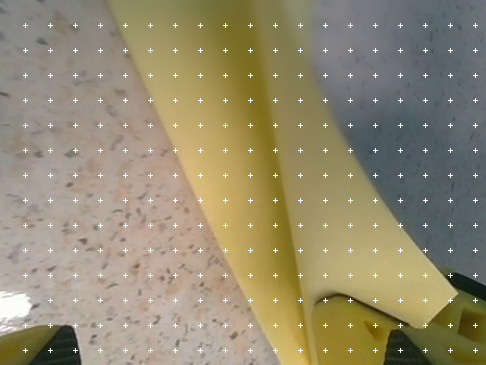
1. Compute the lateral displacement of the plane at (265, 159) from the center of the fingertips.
1.1cm right
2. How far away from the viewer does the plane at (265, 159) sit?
17.7cm
